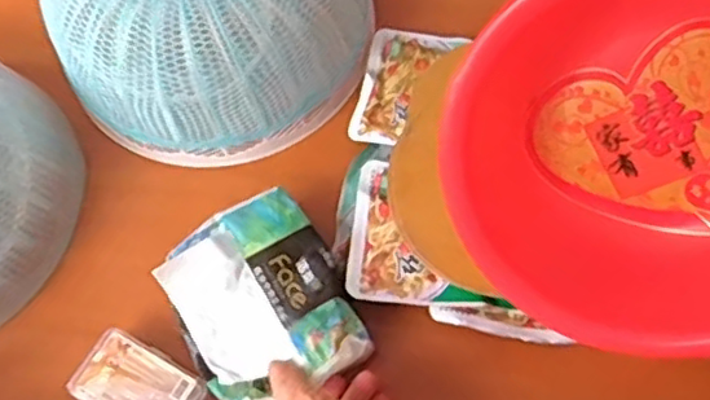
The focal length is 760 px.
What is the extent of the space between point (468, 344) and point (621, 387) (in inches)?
4.49

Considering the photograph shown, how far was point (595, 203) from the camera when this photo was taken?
469 millimetres

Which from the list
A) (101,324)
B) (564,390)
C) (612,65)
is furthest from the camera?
(101,324)

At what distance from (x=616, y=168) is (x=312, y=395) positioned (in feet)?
0.78

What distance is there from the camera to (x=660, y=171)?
17.54 inches

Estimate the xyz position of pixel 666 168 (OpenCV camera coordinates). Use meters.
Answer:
(0.188, -0.019, 0.444)

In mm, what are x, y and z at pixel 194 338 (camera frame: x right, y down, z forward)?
(-109, 95, 540)

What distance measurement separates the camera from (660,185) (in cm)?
45.0

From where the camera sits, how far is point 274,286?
1.778ft

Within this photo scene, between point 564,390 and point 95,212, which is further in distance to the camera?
point 95,212

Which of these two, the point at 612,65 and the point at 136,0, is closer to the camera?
the point at 612,65

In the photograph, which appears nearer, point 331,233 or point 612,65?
point 612,65

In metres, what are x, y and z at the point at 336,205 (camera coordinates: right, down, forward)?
(-0.013, 0.004, 0.601)

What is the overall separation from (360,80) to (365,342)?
0.21 metres

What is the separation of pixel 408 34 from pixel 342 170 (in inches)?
4.95

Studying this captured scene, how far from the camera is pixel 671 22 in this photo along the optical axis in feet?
1.29

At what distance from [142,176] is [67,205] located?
0.06 meters

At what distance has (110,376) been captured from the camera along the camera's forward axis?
542mm

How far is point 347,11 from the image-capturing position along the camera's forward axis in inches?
23.22

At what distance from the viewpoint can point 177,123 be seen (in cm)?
57.5

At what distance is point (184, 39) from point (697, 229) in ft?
1.19

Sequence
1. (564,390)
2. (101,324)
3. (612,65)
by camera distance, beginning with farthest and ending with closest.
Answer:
(101,324), (564,390), (612,65)

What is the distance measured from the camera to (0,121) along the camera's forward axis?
1.895ft
